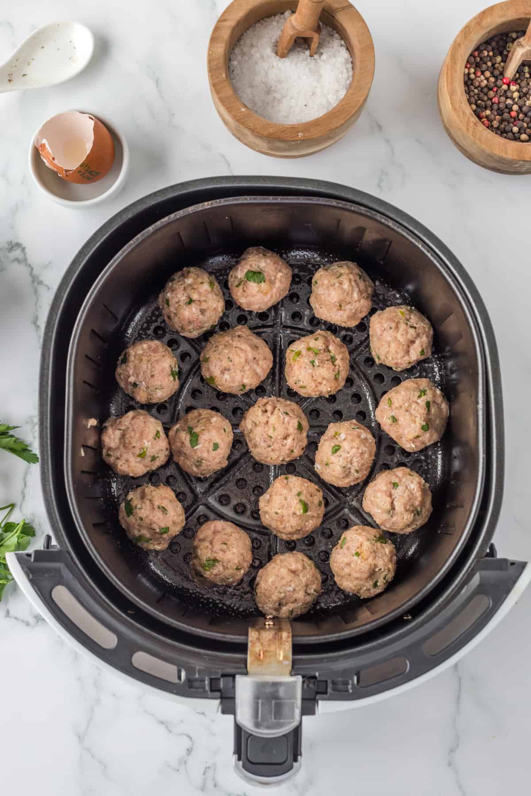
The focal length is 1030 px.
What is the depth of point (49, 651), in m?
0.592
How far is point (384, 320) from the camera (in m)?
0.555
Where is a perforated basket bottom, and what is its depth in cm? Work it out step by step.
Position in the image: (253, 474)
Endpoints: (196, 608), (358, 258)
Size in the image = √((358 - 196)² + (608 - 258)²) = 386 px
Real size ≈ 21.2 cm
Distance from the camera = focal length × real size / size in the image = 1030 × 21.2 / 386 = 56.6 cm
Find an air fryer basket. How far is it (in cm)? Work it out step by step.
Position in the image: (246, 477)
Endpoints: (230, 637), (313, 200)
Size in the image = √((313 - 230)² + (637 - 200)²) = 445 px
Real size ≈ 23.8 cm
Distance from the camera = focal length × real size / size in the image = 1030 × 23.8 / 445 = 55.1 cm
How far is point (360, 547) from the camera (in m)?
0.539
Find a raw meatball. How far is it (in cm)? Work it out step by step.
Position in the image: (363, 561)
Endpoints: (360, 525), (366, 597)
Size in the image = √((366 - 360)² + (597 - 525)²) = 72 px
Real size ≈ 3.8 cm
Distance from the camera = focal length × real size / size in the image = 1030 × 3.8 / 72 = 54.4 cm
